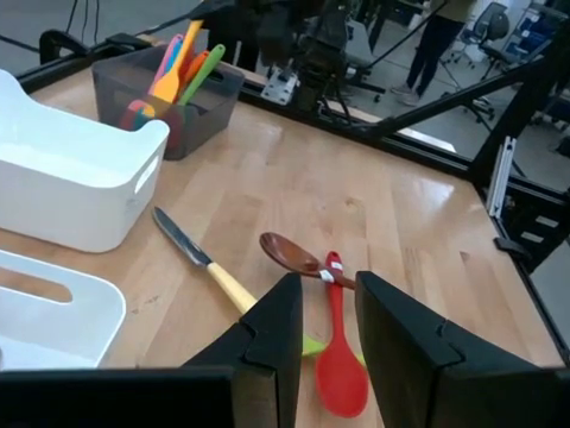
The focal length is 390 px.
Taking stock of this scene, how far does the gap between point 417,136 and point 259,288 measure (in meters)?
0.583

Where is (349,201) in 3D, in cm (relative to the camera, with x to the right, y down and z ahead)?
(9.2, -1.8, 54.7)

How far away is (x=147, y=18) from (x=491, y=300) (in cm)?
386.4

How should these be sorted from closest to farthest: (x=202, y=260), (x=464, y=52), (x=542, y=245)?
(x=202, y=260), (x=542, y=245), (x=464, y=52)

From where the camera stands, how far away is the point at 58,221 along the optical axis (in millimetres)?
324

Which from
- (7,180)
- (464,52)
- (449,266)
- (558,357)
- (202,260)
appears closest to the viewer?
(7,180)

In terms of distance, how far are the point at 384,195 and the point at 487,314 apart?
22.7 centimetres

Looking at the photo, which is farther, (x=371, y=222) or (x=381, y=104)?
(x=381, y=104)

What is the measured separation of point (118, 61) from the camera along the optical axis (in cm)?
50.2

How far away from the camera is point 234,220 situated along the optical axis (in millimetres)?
443

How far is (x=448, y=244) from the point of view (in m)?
0.533

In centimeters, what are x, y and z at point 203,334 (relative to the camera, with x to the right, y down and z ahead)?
(-6.7, 9.9, 31.5)

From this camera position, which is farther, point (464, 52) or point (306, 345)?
point (464, 52)

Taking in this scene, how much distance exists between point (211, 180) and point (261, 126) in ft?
0.671

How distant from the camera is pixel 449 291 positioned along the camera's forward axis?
0.451 m

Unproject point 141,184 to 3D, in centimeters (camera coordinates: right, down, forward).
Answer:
(-13.3, -2.7, 36.0)

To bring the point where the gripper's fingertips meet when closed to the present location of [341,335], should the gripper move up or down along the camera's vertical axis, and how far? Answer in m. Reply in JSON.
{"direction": "down", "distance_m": 0.083}

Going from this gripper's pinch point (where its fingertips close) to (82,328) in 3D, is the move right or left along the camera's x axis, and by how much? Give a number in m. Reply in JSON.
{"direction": "left", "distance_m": 0.144}

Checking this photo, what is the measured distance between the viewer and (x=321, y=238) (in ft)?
1.519

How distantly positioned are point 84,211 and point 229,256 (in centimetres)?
14.2

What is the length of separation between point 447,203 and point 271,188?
31.0cm

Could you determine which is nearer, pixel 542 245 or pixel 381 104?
pixel 542 245

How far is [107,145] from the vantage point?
1.361 ft

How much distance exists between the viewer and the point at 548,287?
1.997 meters

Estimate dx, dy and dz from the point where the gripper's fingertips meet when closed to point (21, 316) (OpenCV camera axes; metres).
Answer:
(-0.185, 0.048, 0.144)

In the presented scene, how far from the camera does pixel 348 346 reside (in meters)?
0.319

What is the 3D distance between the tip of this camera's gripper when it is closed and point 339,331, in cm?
23.8
